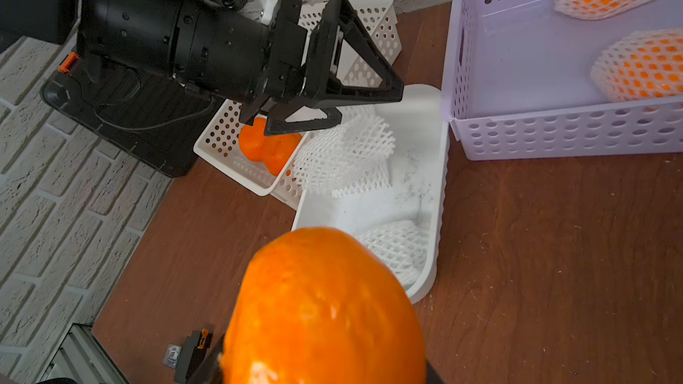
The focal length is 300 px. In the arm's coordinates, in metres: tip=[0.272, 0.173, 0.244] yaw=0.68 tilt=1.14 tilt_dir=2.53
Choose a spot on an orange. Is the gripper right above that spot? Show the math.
Orange: at (319, 333)
Going straight down, the gripper lands at: (317, 349)
Error right in the picture ≈ 0.021 m
Error up in the picture ≈ -0.001 m
Picture right, in the arm's axes = (cos(yaw), sin(yaw)) = (cos(0.68), sin(0.68)) = (0.778, 0.629)
Picture up, in the arm's axes = (-sin(yaw), cos(yaw)) = (-0.629, 0.778)
Move = error right · picture right + error up · picture up = 0.021 · (0.778, 0.629) + (-0.001) · (-0.629, 0.778) = (0.017, 0.012) m
Target = tip + move = (0.272, 0.173) + (0.017, 0.012) = (0.289, 0.185) m
Length of the move = √(0.017² + 0.012²) = 0.021 m
Lined up (within 0.02 m)? 0.021 ≥ 0.02, so no
